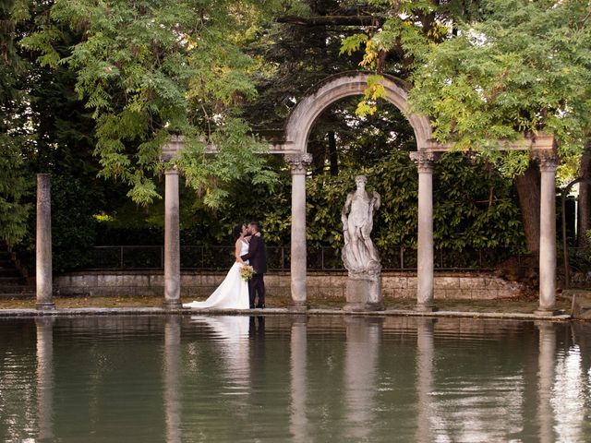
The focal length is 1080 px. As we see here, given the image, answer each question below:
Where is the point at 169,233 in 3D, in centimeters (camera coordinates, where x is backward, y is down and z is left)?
(-2356, 27, 276)

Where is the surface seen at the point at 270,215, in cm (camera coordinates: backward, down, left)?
(-2802, -16, 66)

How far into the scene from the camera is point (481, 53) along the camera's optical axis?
790 inches

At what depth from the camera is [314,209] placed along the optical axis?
2784cm

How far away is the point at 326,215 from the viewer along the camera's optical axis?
90.3ft

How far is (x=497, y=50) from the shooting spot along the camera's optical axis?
20172 millimetres

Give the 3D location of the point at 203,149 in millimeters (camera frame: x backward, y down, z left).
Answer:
(-22609, -1523, 1931)

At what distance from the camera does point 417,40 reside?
2238cm

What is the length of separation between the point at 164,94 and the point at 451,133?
586 centimetres

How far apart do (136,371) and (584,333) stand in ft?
27.8

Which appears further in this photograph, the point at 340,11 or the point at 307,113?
the point at 340,11

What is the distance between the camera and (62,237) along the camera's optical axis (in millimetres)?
27062

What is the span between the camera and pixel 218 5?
2333 centimetres

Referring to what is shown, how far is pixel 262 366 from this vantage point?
47.0 feet

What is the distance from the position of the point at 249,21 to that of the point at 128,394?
1795 cm

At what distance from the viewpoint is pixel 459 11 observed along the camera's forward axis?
77.8ft

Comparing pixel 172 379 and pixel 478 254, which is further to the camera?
pixel 478 254

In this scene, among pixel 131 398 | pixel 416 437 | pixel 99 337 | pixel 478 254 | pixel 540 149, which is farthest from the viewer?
pixel 478 254

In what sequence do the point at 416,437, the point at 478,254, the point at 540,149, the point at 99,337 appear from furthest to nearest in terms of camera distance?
the point at 478,254, the point at 540,149, the point at 99,337, the point at 416,437

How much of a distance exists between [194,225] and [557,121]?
11.4 meters

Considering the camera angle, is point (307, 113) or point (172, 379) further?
point (307, 113)

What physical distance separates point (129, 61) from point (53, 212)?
726 cm

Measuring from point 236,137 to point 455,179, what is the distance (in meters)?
6.98
